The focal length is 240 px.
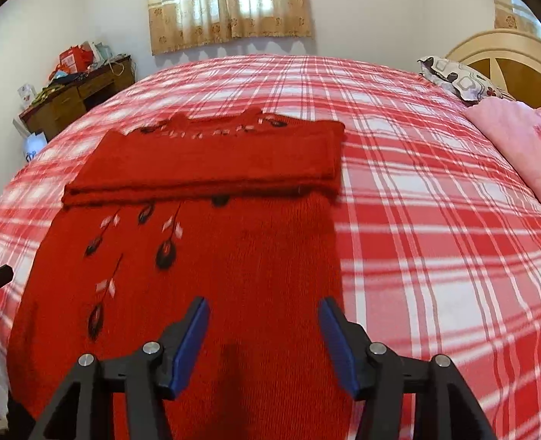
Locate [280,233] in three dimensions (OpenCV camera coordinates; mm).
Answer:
(8, 10, 184)

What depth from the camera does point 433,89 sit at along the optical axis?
59.9 centimetres

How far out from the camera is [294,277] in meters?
0.157

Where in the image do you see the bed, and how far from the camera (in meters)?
[432, 214], 0.197 meters

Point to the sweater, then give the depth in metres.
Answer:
(191, 267), 0.167 metres

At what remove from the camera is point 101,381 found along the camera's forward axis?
0.050 m

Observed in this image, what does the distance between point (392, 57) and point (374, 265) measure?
211.2cm

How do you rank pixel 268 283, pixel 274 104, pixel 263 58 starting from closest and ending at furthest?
pixel 268 283, pixel 274 104, pixel 263 58

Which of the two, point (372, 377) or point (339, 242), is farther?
point (339, 242)

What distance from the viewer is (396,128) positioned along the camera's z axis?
13.22 inches

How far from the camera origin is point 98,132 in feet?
1.430

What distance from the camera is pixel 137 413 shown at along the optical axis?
0.125 feet

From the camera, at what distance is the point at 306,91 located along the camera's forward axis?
1.500 ft

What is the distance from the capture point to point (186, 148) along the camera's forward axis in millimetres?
277

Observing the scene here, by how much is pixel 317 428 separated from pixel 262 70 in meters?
0.821

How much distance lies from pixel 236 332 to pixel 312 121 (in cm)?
29.9

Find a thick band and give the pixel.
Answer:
[206,164]

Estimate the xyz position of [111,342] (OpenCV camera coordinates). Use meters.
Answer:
(-0.118, 0.089, 0.128)

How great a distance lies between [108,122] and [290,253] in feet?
1.951

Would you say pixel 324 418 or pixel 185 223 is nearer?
pixel 324 418
